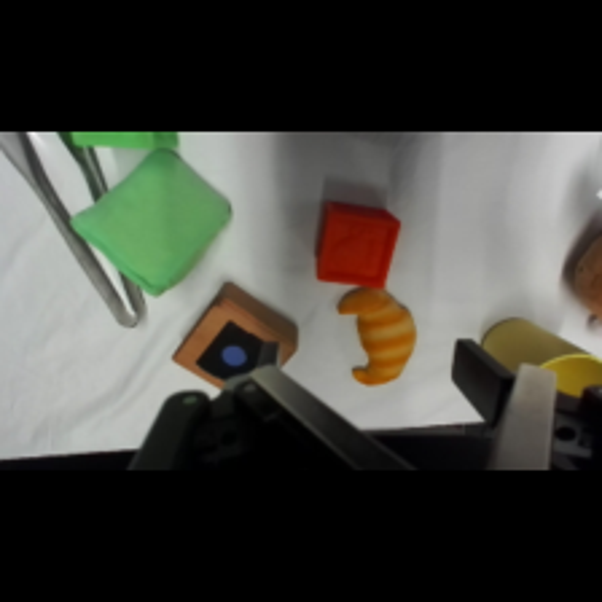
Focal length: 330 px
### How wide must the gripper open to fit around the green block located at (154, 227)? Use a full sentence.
The green block located at (154, 227) has a width of 9.8 centimeters.

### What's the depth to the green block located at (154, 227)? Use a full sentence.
The camera sees the green block located at (154, 227) at a depth of 25.3 centimeters.

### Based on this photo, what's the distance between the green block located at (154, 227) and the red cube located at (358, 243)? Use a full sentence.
The distance of the green block located at (154, 227) from the red cube located at (358, 243) is about 16.0 centimeters.

